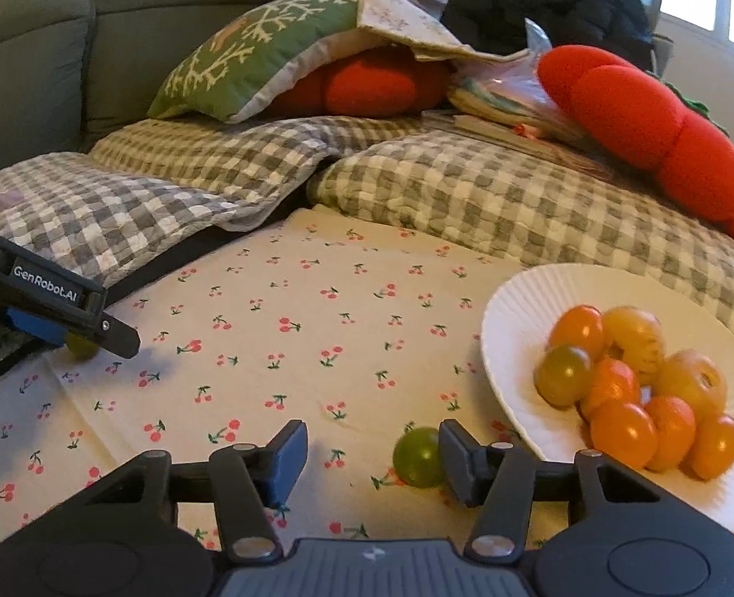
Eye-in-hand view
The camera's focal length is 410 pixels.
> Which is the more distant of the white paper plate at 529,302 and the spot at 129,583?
the white paper plate at 529,302
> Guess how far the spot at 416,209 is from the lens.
14.6 in
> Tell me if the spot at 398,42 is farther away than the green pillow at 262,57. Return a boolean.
true
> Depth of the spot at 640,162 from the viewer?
13.7 in
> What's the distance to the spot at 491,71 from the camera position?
20.8 in
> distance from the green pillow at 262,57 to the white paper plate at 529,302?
16.5 in
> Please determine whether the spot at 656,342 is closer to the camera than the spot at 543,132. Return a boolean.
true
